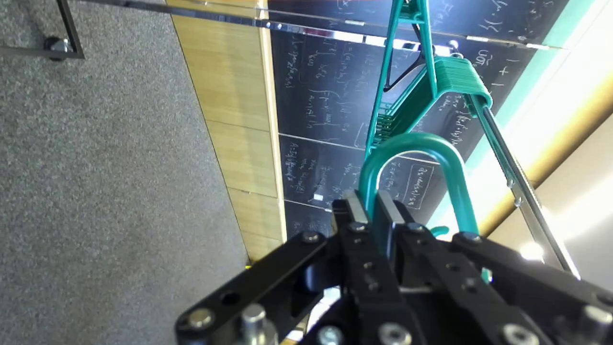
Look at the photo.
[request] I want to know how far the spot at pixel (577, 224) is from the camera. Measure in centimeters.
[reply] 209.4 cm, roughly.
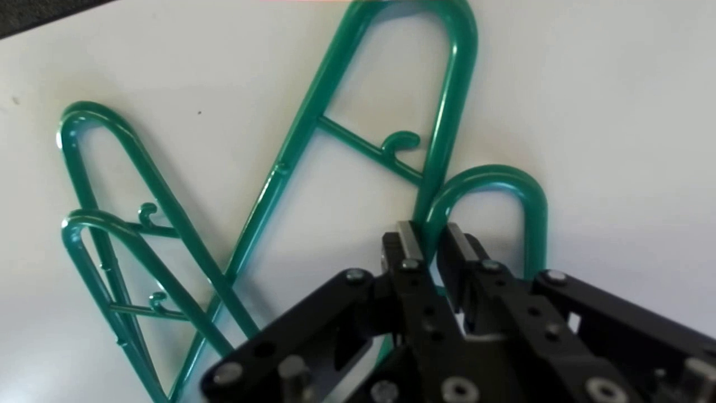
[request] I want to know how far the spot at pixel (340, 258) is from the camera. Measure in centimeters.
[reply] 18.2 cm, roughly.
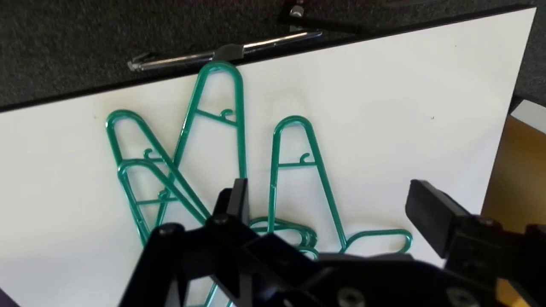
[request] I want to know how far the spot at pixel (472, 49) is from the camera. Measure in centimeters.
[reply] 30.7 cm, roughly.
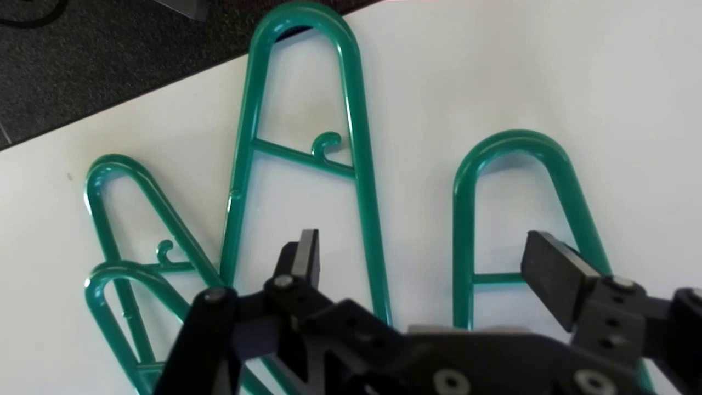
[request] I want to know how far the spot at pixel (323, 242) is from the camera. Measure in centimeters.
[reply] 18.2 cm, roughly.
